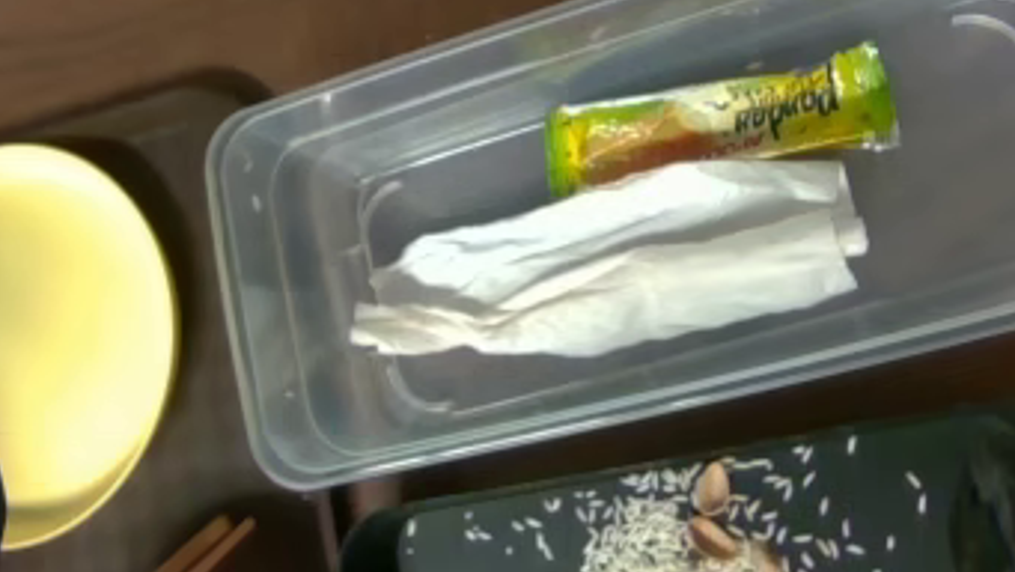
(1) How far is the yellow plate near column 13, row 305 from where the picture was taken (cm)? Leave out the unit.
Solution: 47.2
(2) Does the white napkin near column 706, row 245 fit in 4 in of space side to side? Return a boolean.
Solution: true
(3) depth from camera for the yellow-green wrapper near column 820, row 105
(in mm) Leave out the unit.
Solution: 364
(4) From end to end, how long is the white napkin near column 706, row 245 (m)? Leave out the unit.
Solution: 0.195
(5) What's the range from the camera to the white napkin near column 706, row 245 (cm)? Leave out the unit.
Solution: 35.8
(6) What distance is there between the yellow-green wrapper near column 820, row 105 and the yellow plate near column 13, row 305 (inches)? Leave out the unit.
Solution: 15.1
